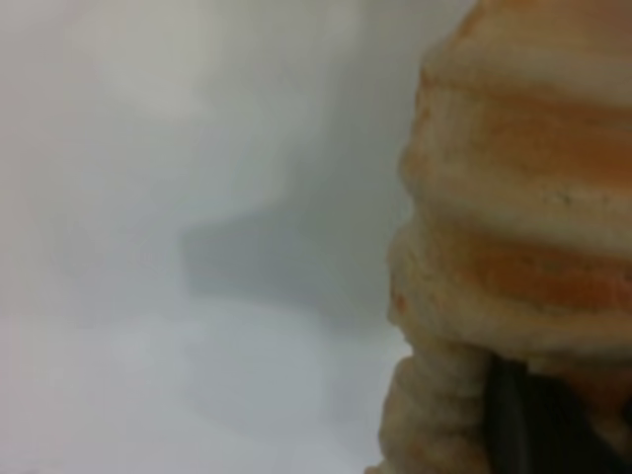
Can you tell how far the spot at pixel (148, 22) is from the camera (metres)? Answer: 0.144 metres
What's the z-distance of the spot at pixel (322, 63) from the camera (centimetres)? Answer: 15.5 centimetres
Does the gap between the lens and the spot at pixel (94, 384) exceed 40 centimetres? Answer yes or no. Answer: no
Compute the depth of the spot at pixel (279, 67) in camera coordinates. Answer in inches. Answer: 6.1 inches
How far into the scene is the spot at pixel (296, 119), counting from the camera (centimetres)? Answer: 16.1 centimetres
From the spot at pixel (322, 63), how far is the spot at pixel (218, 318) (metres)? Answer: 0.081 metres
